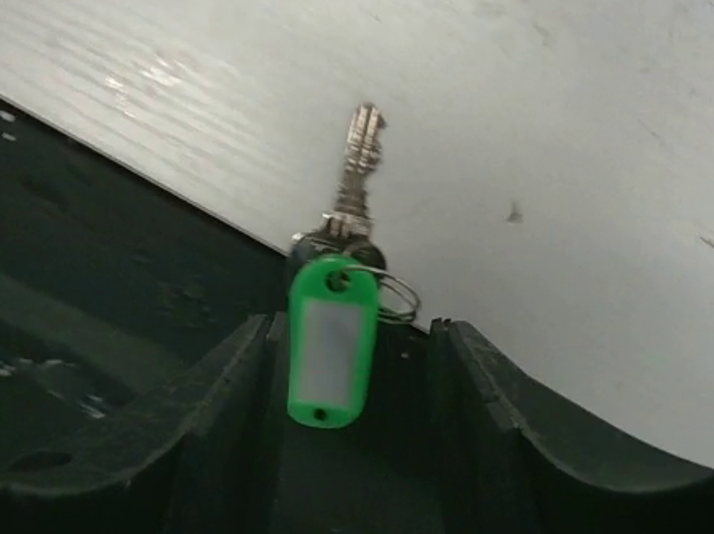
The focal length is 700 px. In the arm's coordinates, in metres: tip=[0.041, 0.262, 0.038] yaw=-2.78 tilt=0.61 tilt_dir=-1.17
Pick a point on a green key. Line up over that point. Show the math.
Green key: at (334, 292)
Spot straight below the gripper: (361, 290)
Error right in the picture ≈ -0.007 m
Error up in the picture ≈ -0.001 m
Picture right, in the arm's axes = (cos(yaw), sin(yaw)) = (cos(-2.78), sin(-2.78)) = (-0.935, -0.354)
Picture up, in the arm's axes = (-sin(yaw), cos(yaw)) = (0.354, -0.935)
Move = error right · picture right + error up · picture up = -0.007 · (-0.935, -0.354) + (-0.001) · (0.354, -0.935) = (0.006, 0.003) m
Target = tip + move = (0.041, 0.262) + (0.006, 0.003) = (0.047, 0.265) m
Distance to move = √(0.006² + 0.003²) = 0.007 m
Already lined up (within 0.02 m)? 0.007 < 0.02, so yes
